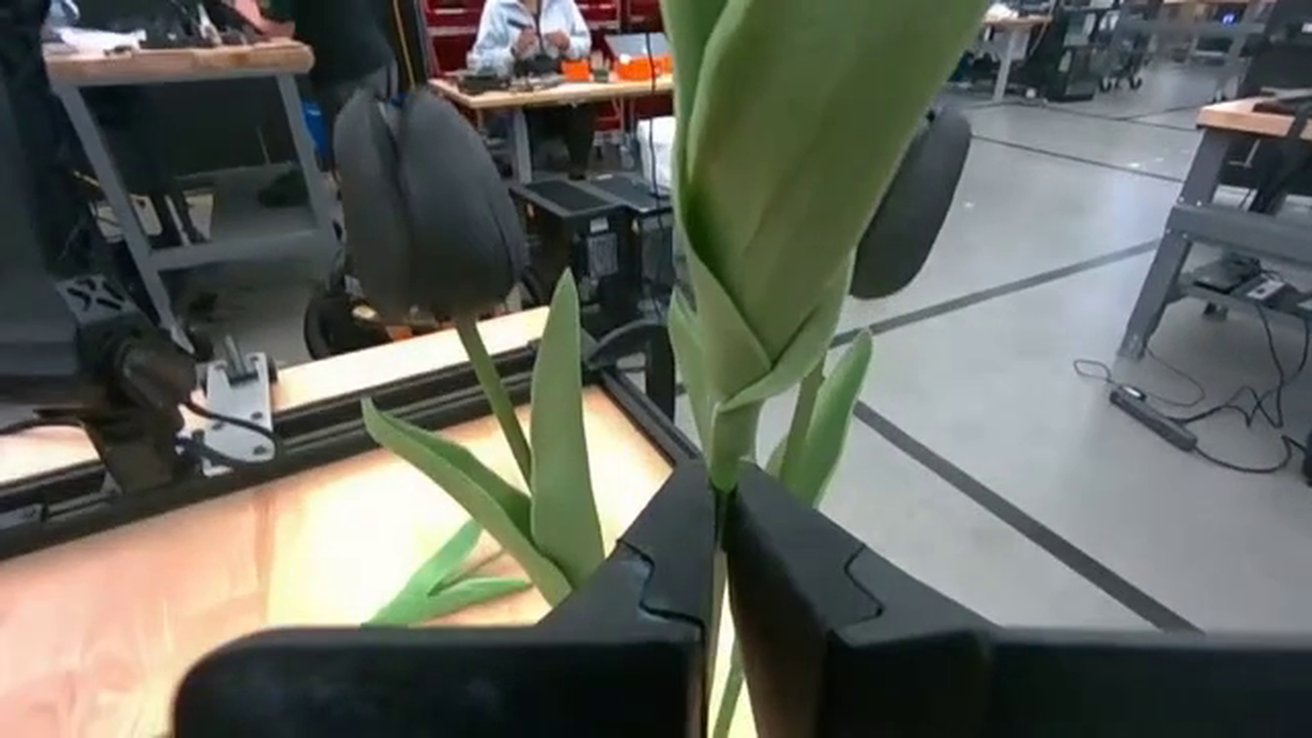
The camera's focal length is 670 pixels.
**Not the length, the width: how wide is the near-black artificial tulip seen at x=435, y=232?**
0.031 metres

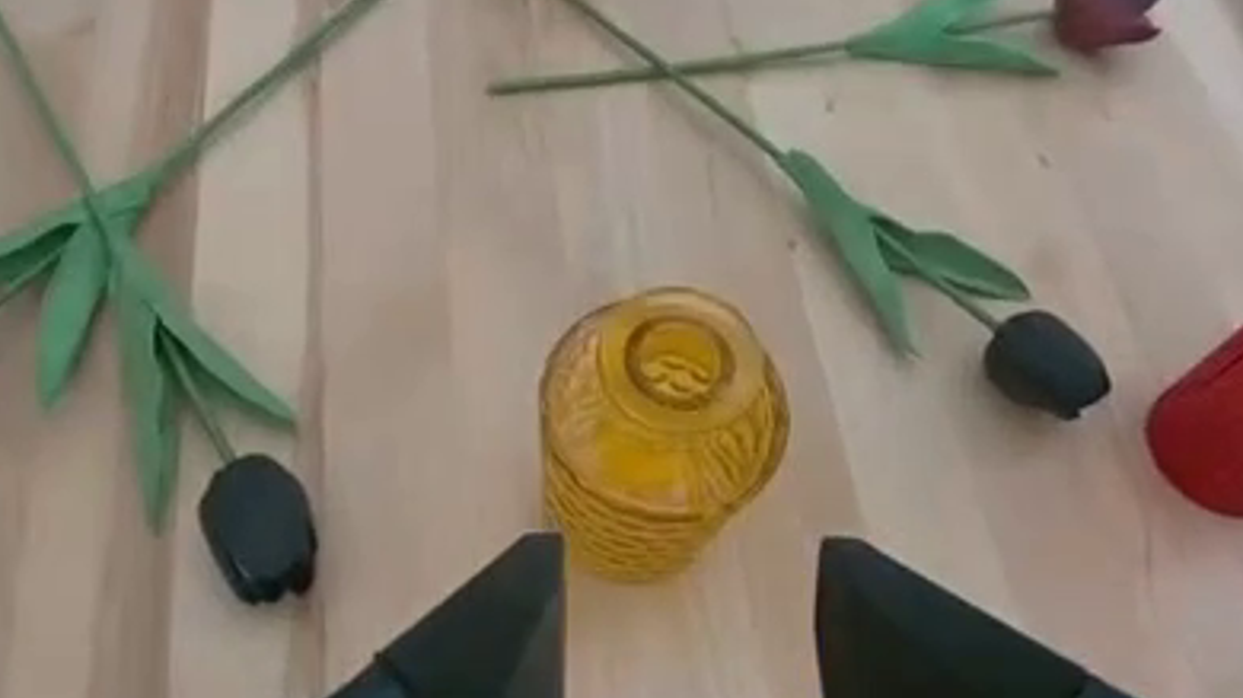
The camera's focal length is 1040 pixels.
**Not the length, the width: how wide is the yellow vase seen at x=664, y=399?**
0.068 metres

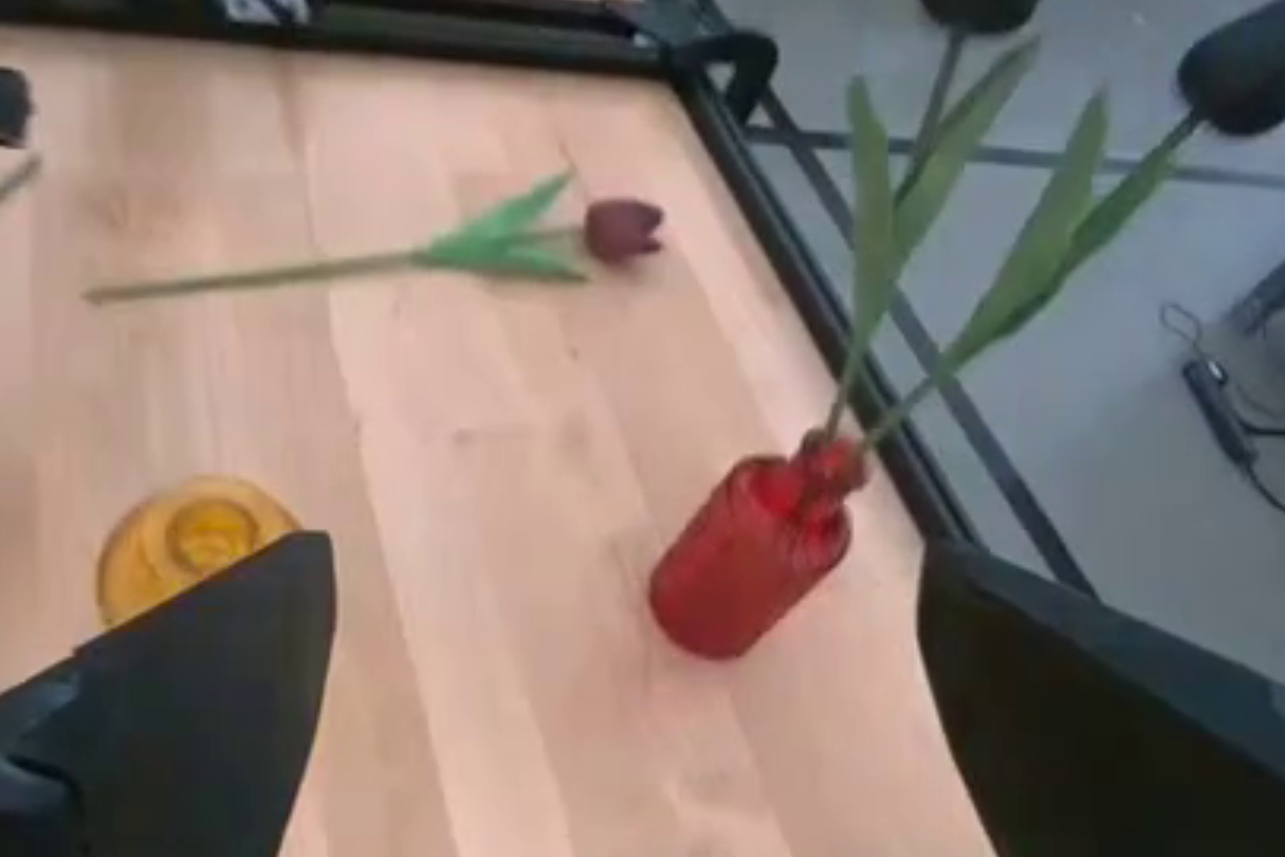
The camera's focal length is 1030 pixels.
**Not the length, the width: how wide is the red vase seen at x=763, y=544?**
0.056 metres

